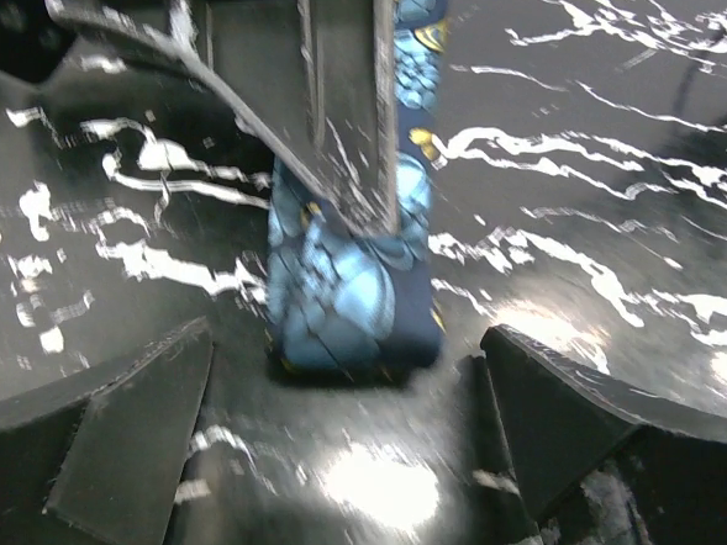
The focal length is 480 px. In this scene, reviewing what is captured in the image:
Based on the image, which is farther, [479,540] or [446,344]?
[446,344]

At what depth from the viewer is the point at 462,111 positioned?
0.696ft

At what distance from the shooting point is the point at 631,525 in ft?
0.233

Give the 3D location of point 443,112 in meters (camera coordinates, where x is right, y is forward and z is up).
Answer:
(0.035, 0.211, 0.070)

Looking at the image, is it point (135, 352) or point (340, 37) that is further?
point (340, 37)

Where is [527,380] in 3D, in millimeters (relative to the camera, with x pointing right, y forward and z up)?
(38, 112, -25)

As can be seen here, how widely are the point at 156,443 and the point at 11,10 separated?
16.1cm

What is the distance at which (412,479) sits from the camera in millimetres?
138

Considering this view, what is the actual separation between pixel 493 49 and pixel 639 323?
147 millimetres

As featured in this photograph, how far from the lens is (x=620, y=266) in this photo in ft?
0.588

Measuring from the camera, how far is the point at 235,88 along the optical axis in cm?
14.5

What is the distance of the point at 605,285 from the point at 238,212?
0.448 ft

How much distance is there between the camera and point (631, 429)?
0.074m

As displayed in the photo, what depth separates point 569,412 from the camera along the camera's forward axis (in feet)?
0.298

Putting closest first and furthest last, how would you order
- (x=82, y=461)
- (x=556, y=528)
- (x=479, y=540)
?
(x=82, y=461) < (x=556, y=528) < (x=479, y=540)

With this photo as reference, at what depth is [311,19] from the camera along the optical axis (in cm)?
13.4

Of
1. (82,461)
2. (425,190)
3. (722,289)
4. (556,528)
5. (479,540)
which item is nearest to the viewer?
(82,461)

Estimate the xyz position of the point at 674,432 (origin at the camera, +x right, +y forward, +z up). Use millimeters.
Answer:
(45, 70, -23)

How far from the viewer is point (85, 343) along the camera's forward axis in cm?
14.9

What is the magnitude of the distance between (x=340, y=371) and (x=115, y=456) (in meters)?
0.073

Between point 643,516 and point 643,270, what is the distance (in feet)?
0.437

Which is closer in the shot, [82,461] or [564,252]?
[82,461]

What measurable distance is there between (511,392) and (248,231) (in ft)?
0.343
